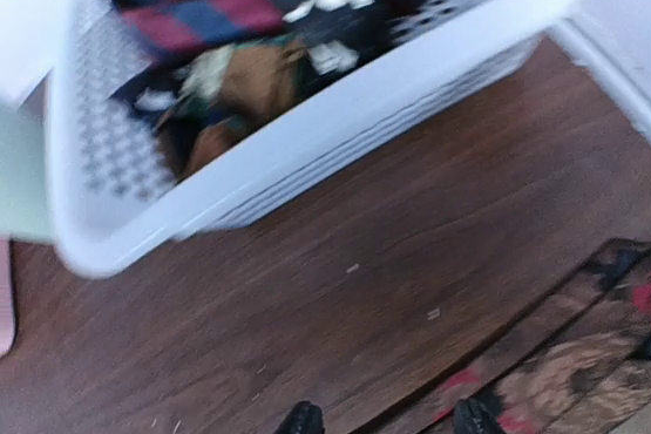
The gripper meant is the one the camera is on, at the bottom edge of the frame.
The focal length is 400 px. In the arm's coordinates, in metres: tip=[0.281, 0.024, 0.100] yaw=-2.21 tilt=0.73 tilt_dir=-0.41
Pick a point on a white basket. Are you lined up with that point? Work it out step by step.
White basket: at (119, 203)
Going straight down, the gripper lands at: (427, 375)
Gap right in the picture ≈ -0.119 m
Gap up in the picture ≈ 0.073 m
Picture right, in the arm's axes = (cos(yaw), sin(yaw)) = (cos(-2.21), sin(-2.21)) = (-0.597, -0.803)
Picture up, in the arm's axes = (-sin(yaw), cos(yaw)) = (0.803, -0.597)
Move = gap right * picture right + gap up * picture up = -0.119 * (-0.597, -0.803) + 0.073 * (0.803, -0.597) = (0.130, 0.052) m
Target = tip + move = (0.281, 0.024) + (0.130, 0.052) = (0.411, 0.076) m
Length of the move = sqrt(0.130^2 + 0.052^2) = 0.140 m
Lined up (within 0.02 m)? 0.140 >= 0.02, so no
